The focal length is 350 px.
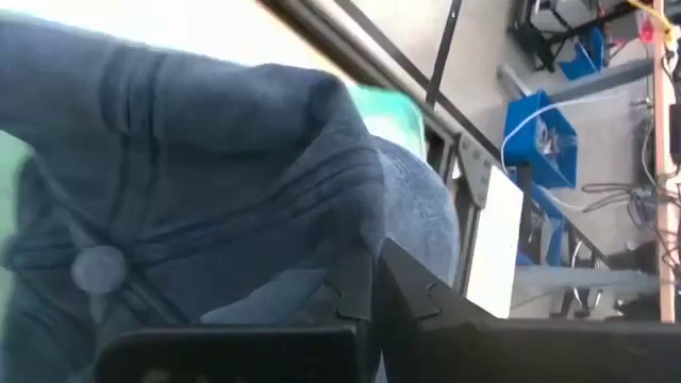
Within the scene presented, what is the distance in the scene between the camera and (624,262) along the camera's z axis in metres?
2.400

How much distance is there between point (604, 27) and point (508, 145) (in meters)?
0.932

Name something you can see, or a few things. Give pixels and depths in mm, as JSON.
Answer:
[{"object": "dark blue hat", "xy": [213, 213], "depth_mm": 133}]

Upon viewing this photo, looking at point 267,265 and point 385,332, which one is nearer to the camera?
point 385,332

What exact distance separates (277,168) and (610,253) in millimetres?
3137

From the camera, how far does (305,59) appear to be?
278 millimetres

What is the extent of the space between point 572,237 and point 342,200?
102.18 inches

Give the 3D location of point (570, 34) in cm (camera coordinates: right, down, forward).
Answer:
(148.4, -101.2, 218.0)

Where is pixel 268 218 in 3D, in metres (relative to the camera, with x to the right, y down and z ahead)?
(-0.026, 0.010, 0.128)

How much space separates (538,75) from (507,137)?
82.8 cm

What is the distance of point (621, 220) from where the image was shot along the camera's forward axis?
272.1 cm

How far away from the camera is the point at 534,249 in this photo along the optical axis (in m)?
1.915

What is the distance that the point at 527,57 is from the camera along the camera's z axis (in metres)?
2.465

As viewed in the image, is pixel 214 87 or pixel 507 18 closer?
pixel 214 87

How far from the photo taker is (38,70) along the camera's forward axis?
10.8cm

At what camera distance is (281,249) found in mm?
128

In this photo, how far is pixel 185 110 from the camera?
11.7cm

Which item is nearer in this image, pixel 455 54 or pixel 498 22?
pixel 455 54
